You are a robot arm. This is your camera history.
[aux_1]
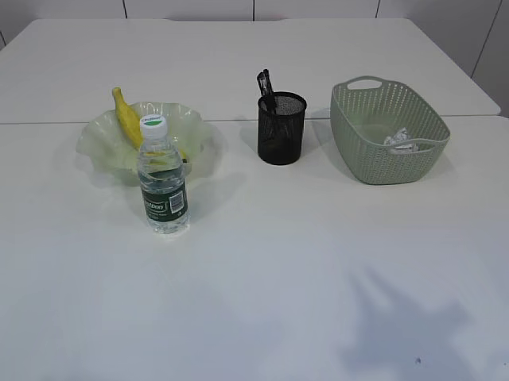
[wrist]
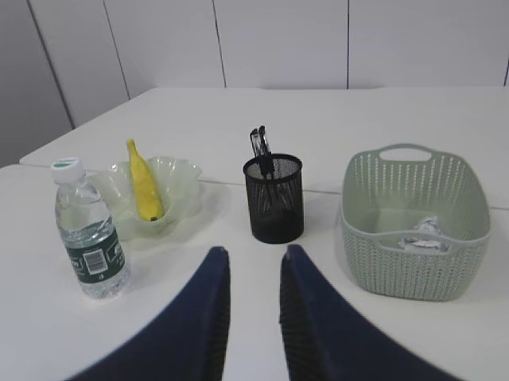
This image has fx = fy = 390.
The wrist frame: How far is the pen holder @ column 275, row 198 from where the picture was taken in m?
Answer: approximately 0.518 m
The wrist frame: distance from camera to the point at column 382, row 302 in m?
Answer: approximately 0.440 m
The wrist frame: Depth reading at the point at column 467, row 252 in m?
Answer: approximately 0.380 m
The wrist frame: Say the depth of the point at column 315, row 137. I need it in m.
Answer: approximately 0.879 m
